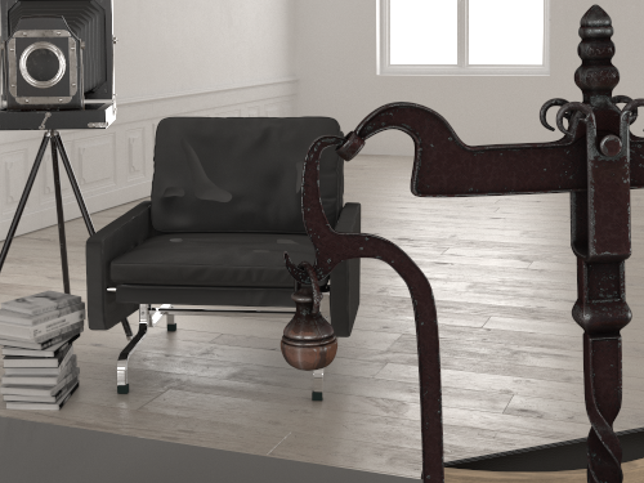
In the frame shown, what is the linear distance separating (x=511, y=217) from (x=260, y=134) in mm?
3607

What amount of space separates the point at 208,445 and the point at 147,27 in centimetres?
567

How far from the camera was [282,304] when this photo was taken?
13.5 feet

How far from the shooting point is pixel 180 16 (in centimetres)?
938

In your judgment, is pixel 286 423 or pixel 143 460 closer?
pixel 143 460

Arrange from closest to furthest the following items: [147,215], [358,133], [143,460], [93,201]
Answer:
[358,133] < [143,460] < [147,215] < [93,201]

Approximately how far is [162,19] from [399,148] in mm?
3510

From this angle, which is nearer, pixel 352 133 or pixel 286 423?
pixel 352 133

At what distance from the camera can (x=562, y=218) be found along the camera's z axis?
802 centimetres

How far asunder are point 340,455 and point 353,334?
141 cm

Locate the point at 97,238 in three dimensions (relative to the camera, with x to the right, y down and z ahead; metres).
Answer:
(-0.83, -0.01, 4.16)

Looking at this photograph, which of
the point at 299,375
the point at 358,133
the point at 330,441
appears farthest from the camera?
the point at 299,375

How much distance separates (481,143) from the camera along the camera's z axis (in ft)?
37.7

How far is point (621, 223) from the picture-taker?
75 centimetres

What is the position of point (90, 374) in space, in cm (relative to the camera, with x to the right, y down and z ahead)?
(-91, 52, 451)

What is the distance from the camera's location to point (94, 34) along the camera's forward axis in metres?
4.94

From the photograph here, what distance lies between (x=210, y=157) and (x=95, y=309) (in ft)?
3.15

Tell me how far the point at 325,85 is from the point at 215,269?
8.01 meters

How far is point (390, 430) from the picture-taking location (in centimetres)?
393

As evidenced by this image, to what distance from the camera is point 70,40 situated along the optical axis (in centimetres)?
459

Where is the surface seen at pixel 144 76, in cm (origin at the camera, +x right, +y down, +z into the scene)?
(-140, -130, 886)

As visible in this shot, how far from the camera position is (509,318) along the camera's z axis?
5.37 m

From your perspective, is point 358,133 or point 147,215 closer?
point 358,133
